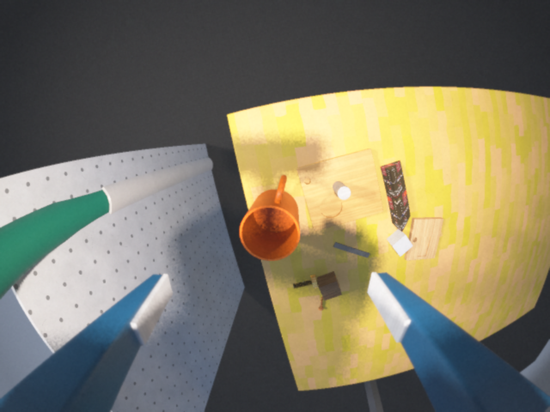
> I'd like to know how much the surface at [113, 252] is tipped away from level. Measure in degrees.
About 90 degrees
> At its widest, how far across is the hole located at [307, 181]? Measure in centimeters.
About 1.2 centimeters
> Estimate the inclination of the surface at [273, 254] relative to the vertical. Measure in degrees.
About 1 degree
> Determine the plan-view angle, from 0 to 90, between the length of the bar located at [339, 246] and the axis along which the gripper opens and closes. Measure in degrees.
About 18 degrees
